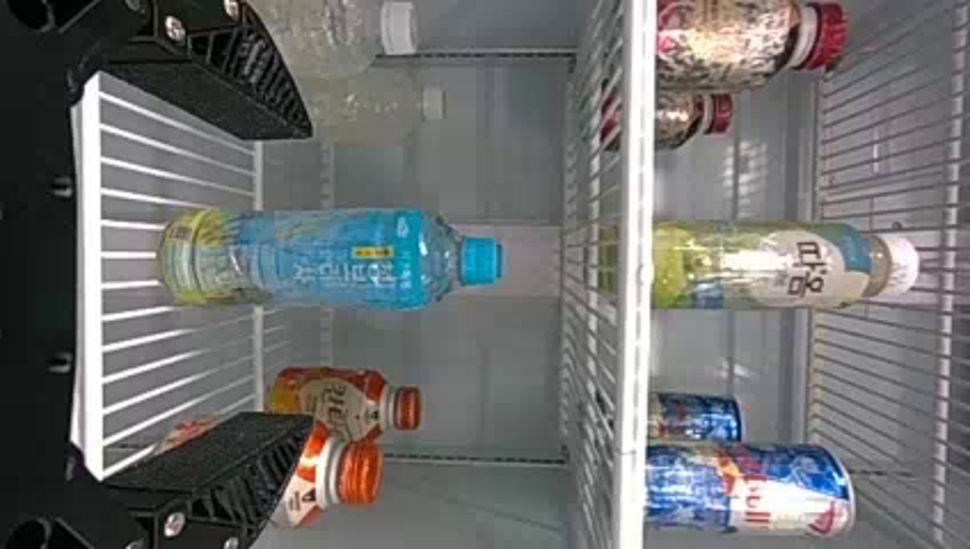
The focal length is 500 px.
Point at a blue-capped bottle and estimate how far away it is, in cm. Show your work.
Location: (358, 257)
Opposite edges: (161, 252), (501, 263)
Size in pixels = √((501 − 161)² + (263 − 252)²) = 340 px
Physical size ≈ 21.0 cm
Depth = focal length × physical size / size in pixels = 500 × 21.0 / 340 = 30.9 cm
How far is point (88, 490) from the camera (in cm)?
8.6
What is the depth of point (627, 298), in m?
0.244
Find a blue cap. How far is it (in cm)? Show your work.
Location: (479, 268)
Opposite edges: (481, 239), (481, 284)
Size in pixels = 284 − 239 = 45 px
Physical size ≈ 2.9 cm
Depth = focal length × physical size / size in pixels = 500 × 2.9 / 45 = 32.2 cm
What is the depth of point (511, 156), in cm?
59.0
